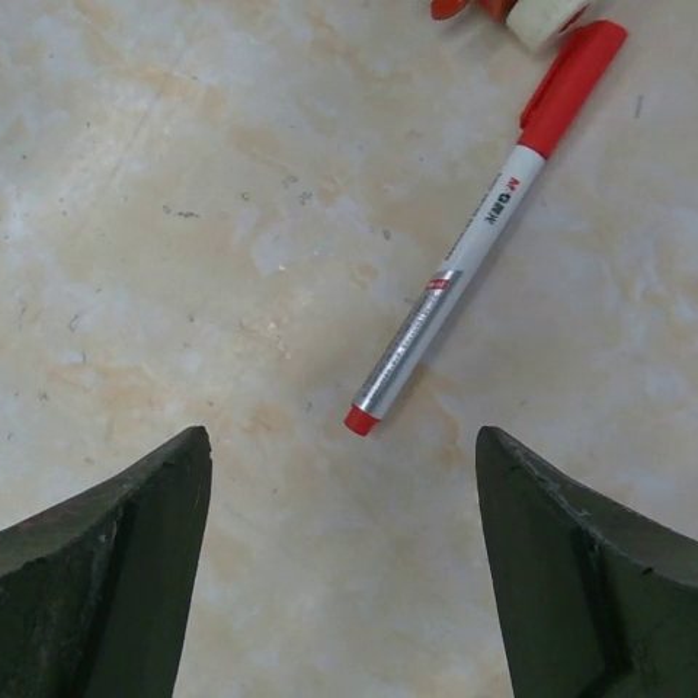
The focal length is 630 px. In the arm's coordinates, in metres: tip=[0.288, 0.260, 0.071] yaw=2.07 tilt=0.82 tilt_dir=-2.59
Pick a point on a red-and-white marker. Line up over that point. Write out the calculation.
Red-and-white marker: pixel (594, 44)
Going straight down, the gripper lands at: (356, 410)
Offset right in the picture ≈ 0.068 m
Offset up in the picture ≈ 0.109 m
Picture right, in the arm's axes = (cos(yaw), sin(yaw)) = (cos(2.07), sin(2.07)) = (-0.479, 0.878)
Picture up, in the arm's axes = (-sin(yaw), cos(yaw)) = (-0.878, -0.479)
Move = offset right × picture right + offset up × picture up = 0.068 × (-0.479, 0.878) + 0.109 × (-0.878, -0.479) = (-0.128, 0.007) m
Target = tip + move = (0.288, 0.260) + (-0.128, 0.007) = (0.160, 0.267) m
Distance to move = √((-0.128)² + 0.007²) = 0.128 m
Lined up already (within 0.02 m)? 0.128 ≥ 0.02, so no
